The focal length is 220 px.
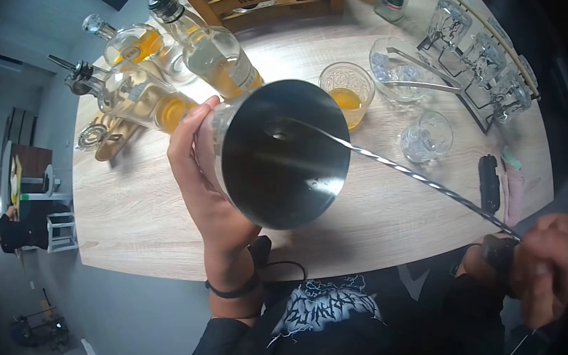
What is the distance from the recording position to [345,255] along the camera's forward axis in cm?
34.6

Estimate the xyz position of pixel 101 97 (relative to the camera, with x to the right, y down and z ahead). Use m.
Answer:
(-0.267, -0.127, 0.221)

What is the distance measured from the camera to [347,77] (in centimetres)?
30.8

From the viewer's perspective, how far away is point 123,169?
17.41 inches

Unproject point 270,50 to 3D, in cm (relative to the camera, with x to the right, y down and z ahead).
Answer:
(-1.9, -26.3, 39.0)

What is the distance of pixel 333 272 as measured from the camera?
34.7 cm

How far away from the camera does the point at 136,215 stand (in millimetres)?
422

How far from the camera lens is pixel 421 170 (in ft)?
1.098

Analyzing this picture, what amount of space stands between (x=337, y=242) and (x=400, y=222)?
4.75 inches

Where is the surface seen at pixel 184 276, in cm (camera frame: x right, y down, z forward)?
(-21.1, 21.5, 39.9)

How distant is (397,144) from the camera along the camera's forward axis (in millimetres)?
345

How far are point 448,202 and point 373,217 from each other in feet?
0.533

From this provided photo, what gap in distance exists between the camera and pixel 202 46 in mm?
290

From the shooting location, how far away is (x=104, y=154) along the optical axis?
423 millimetres

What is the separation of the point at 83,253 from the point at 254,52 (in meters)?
0.799
